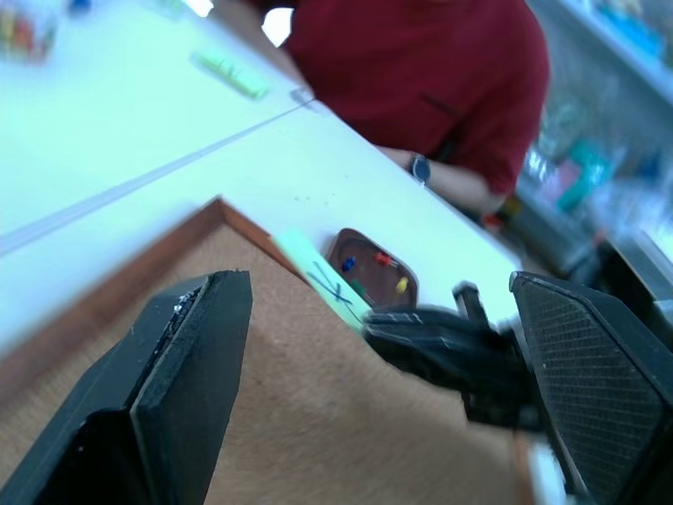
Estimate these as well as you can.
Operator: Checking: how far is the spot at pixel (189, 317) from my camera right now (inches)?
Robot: Estimated at 2.8 inches.
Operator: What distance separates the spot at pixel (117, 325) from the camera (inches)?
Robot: Close to 7.5 inches.
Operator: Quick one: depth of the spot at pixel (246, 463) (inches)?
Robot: Looks like 7.3 inches.
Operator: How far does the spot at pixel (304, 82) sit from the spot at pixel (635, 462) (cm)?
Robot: It's about 73.7 centimeters.
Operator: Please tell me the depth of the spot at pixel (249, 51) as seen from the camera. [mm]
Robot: Looks like 610 millimeters.
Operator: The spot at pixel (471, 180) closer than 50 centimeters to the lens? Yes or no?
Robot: No.
